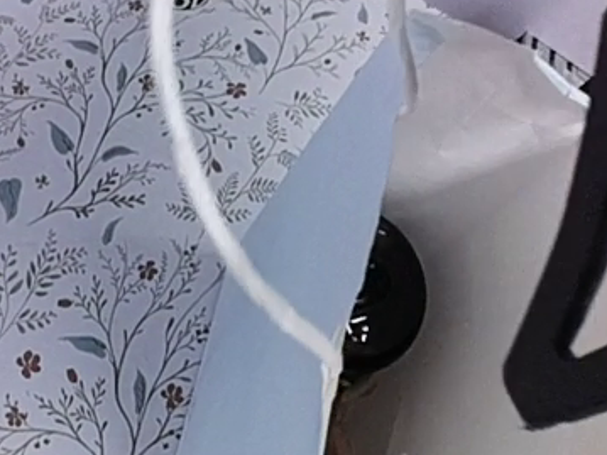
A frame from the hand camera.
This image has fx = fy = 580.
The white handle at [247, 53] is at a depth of 50.2 centimeters.
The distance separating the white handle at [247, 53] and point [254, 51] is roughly 0.8 centimeters.
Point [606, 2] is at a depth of 61.9 centimeters.
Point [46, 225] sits 37.5 centimeters from the camera.
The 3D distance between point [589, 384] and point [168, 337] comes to 32.0 centimeters.
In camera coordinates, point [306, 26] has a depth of 54.3 centimeters.
